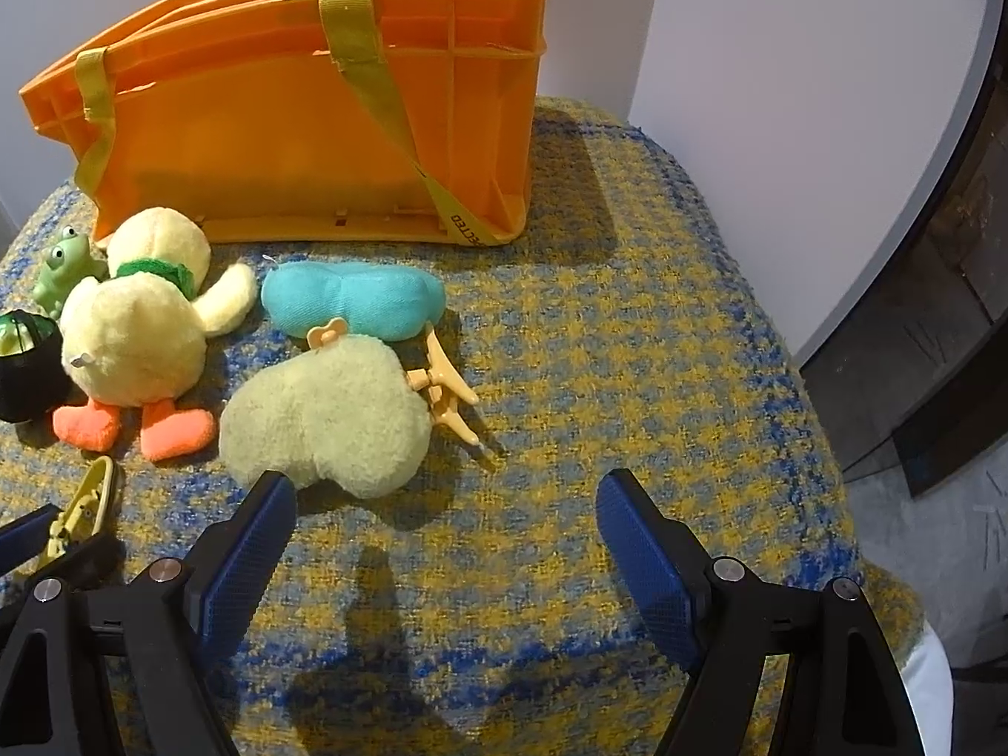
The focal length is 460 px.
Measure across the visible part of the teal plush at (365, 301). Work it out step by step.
Actual size ~ 7.2 cm
Edges: (261, 296), (445, 305)
Size in pixels = sqrt((445 - 261)**2 + (305 - 296)**2) = 184 px
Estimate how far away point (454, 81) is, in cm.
16.9
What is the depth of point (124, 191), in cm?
22.1
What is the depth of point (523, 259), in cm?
23.7
